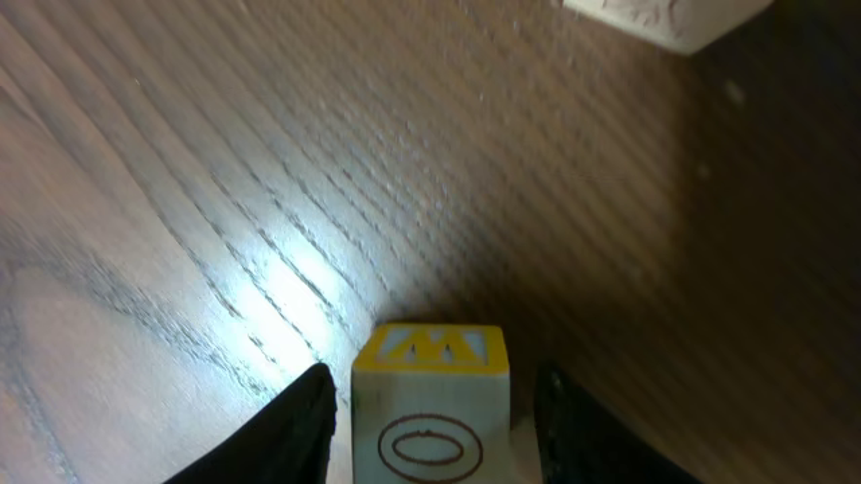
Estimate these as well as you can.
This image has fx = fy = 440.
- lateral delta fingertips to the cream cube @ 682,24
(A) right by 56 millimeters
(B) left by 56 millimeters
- (A) right by 56 millimeters
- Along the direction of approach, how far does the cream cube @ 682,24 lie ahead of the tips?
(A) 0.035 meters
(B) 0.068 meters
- (A) 0.035 meters
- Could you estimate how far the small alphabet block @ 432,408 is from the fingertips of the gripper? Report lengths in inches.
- 0.6 inches.
